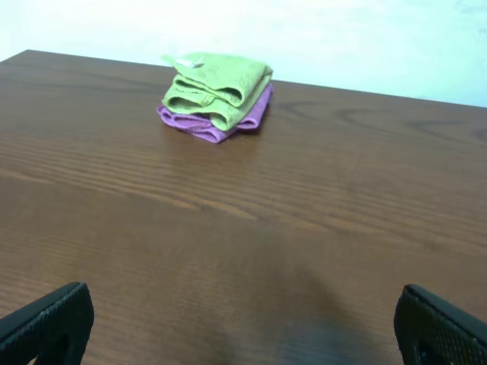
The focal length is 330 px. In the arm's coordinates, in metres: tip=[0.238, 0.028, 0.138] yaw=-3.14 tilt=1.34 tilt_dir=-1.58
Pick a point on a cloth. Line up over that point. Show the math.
Cloth: pixel (194, 123)
Going straight down, the gripper lands: below the image
Gap right in the image ≈ -0.054 m
Gap up in the image ≈ 0.328 m
Image right, in the arm's axes = (cos(yaw), sin(yaw)) = (cos(-3.14), sin(-3.14)) = (-1.000, -0.002)
Image up, in the arm's axes = (-sin(yaw), cos(yaw)) = (0.002, -1.000)
Move = gap right × image right + gap up × image up = -0.054 × (-1.000, -0.002) + 0.328 × (0.002, -1.000) = (0.055, -0.328) m
Goal = tip + move = (0.238, 0.028) + (0.055, -0.328) = (0.293, -0.300) m
Distance to move = √(0.055² + (-0.328)²) = 0.333 m
Already lined up (within 0.02 m)? 0.333 ≥ 0.02, so no
